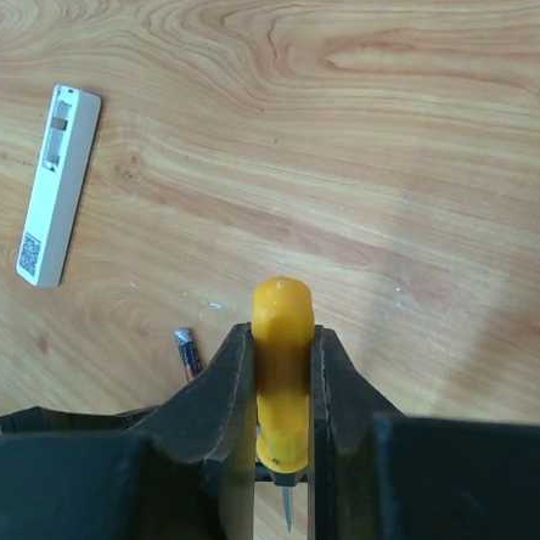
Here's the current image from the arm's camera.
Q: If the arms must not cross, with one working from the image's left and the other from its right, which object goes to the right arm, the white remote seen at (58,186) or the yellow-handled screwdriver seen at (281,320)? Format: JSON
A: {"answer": "the yellow-handled screwdriver"}
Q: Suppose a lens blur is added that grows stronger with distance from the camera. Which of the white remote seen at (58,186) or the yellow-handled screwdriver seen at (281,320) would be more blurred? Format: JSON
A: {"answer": "the white remote"}
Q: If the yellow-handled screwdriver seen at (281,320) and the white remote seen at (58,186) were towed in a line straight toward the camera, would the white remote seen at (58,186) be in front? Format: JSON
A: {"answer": "no"}
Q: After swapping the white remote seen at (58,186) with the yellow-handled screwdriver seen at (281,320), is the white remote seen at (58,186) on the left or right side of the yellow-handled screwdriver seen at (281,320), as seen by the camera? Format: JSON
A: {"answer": "right"}
